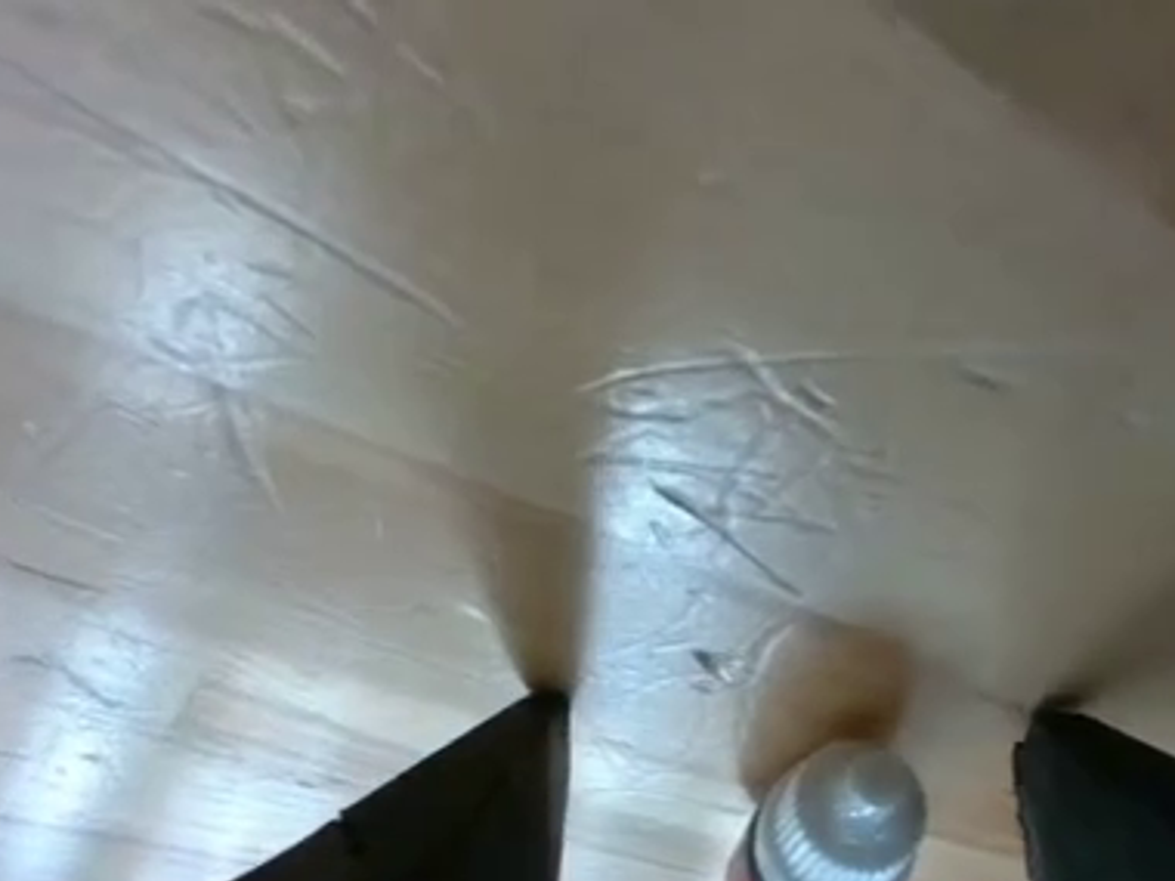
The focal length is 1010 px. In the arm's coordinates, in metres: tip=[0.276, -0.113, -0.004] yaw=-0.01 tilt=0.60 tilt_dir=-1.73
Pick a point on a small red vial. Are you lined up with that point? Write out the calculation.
Small red vial: pixel (814, 867)
Spot straight below the gripper: (799, 741)
Error right in the image ~ 0.002 m
Error up in the image ~ -0.007 m
Image right, in the arm's axes = (cos(yaw), sin(yaw)) = (cos(-0.01), sin(-0.01)) = (1.000, -0.010)
Image up, in the arm's axes = (-sin(yaw), cos(yaw)) = (0.010, 1.000)
Move = error right * image right + error up * image up = 0.002 * (1.000, -0.010) + (-0.007) * (0.010, 1.000) = (0.002, -0.007) m
Goal = tip + move = (0.276, -0.113) + (0.002, -0.007) = (0.278, -0.120) m
Distance to move = sqrt(0.002**2 + (-0.007)**2) = 0.007 m
Lined up (within 0.02 m)? 0.007 < 0.02, so yes
